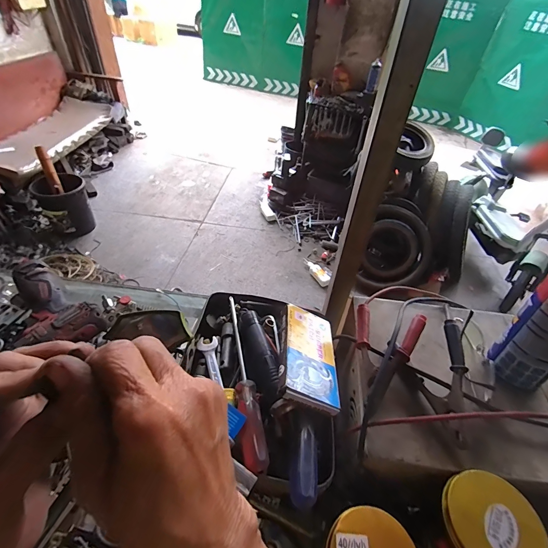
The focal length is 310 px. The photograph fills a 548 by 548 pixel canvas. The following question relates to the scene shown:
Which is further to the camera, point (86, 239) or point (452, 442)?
point (86, 239)

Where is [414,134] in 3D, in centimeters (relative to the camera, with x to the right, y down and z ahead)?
(97.0, -96.5, 211.8)

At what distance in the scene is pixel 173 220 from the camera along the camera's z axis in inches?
98.61

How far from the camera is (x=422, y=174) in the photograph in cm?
224.2

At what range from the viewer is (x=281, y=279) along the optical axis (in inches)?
81.37

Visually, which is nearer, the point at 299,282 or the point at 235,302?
the point at 235,302

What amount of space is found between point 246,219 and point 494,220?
1919mm

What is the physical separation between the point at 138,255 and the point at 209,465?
2182 millimetres

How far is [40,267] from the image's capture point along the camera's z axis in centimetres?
51.7

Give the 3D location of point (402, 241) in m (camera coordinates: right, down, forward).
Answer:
(0.873, -0.223, 2.090)

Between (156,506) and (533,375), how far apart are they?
1.400ft

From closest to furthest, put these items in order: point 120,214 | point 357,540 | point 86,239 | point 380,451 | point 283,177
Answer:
1. point 357,540
2. point 380,451
3. point 86,239
4. point 120,214
5. point 283,177

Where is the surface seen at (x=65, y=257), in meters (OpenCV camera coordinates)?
(-1.353, -0.109, 2.018)

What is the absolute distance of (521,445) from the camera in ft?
1.14

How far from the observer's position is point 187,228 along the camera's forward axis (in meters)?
2.40

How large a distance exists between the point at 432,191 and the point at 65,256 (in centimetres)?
251.5

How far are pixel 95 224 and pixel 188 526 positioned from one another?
8.456 ft

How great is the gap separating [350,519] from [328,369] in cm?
14.5

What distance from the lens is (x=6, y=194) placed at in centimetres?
207.9

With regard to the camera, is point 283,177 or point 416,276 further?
point 283,177

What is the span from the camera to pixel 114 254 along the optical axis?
83.57 inches

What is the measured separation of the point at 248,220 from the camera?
8.346 ft

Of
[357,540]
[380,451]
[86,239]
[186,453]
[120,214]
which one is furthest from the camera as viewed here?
[120,214]
